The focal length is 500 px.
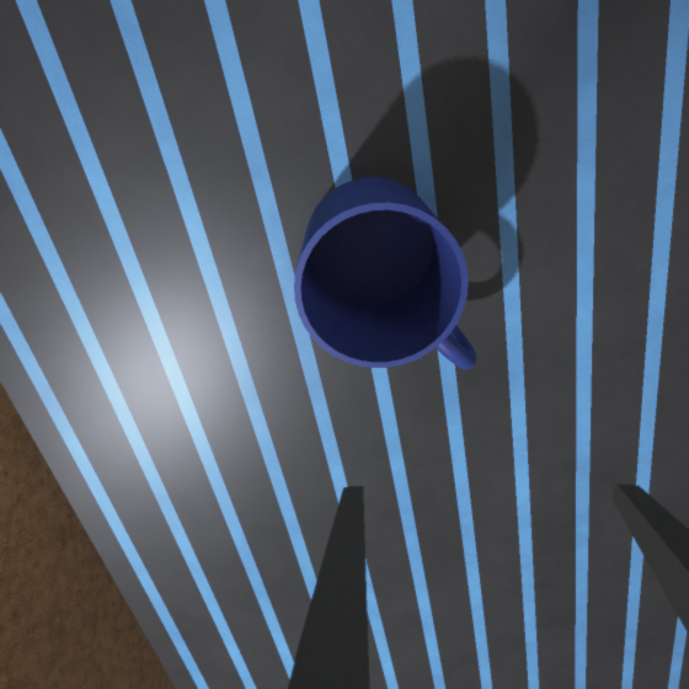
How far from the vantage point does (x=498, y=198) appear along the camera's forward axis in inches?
11.20

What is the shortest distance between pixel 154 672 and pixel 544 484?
84.2 centimetres

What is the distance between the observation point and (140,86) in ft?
0.847

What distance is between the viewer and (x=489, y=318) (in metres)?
0.316

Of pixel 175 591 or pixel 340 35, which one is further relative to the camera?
pixel 175 591

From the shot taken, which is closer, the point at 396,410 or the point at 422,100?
the point at 422,100

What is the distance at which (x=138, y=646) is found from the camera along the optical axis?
2.779 ft

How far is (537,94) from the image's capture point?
26.2cm

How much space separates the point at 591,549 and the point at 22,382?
0.442 m

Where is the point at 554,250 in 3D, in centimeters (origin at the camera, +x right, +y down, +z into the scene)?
(12.4, -5.6, 29.8)

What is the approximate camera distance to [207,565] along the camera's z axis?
409mm

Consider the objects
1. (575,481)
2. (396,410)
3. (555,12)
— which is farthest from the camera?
(575,481)

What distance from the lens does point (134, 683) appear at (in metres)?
0.819

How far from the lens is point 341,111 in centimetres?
26.4

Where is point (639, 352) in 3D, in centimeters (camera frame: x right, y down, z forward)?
(19.3, 0.5, 32.8)

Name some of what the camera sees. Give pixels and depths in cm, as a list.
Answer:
- mug (382, 278): 30.0 cm

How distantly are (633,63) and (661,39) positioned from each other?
0.016 meters

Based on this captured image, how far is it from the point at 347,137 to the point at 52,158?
0.161 m
